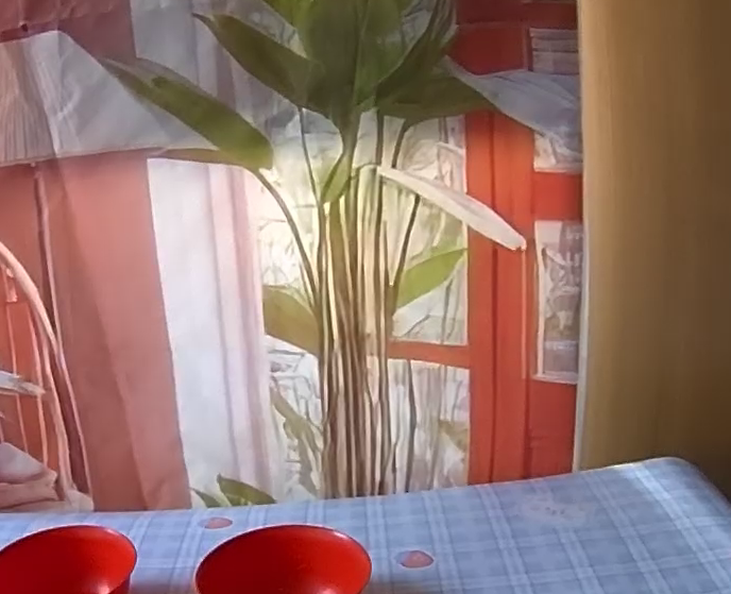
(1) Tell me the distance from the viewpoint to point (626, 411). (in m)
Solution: 0.765 m
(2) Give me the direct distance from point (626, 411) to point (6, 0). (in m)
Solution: 0.707 m
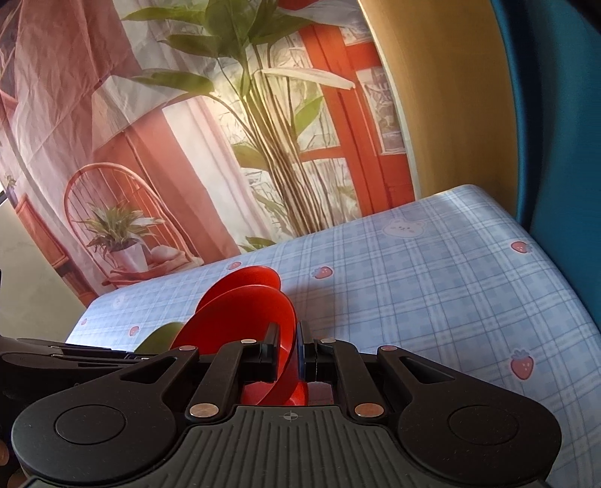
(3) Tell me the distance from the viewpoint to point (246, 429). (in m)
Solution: 0.050 m
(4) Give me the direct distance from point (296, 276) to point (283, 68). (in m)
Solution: 0.322 m
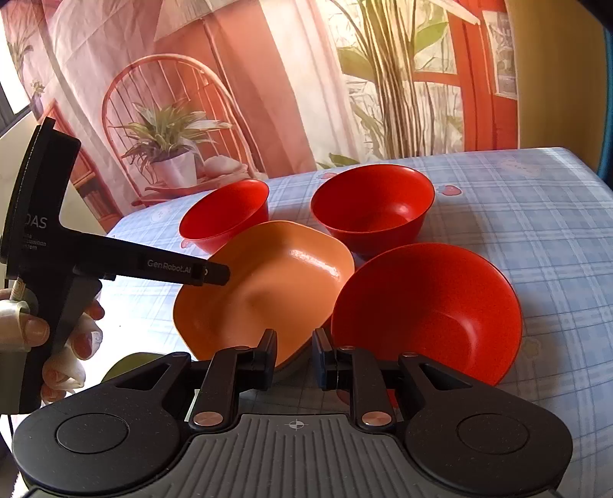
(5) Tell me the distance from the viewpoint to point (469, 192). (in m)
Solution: 0.284 m
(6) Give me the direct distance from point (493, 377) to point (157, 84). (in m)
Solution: 0.667 m
